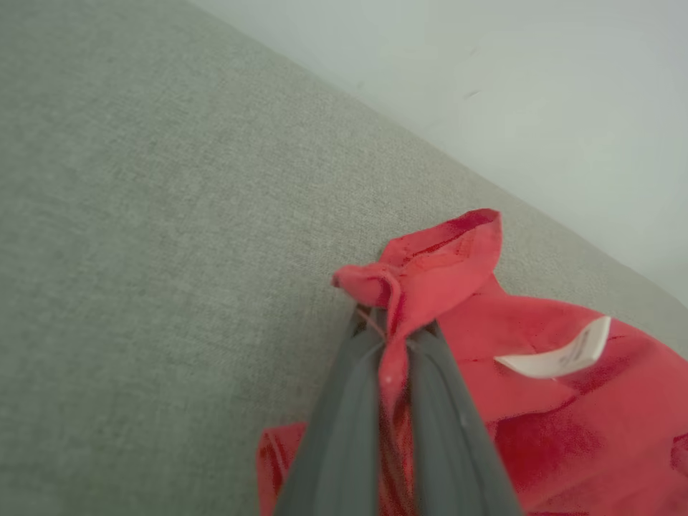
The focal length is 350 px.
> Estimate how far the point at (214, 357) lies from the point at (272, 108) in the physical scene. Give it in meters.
About 0.14 m
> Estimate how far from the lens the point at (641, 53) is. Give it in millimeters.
About 356 mm
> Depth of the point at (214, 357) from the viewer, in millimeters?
About 118 mm
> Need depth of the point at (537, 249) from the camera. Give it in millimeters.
About 271 mm
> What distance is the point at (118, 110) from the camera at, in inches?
About 6 in
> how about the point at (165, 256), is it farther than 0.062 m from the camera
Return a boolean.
True
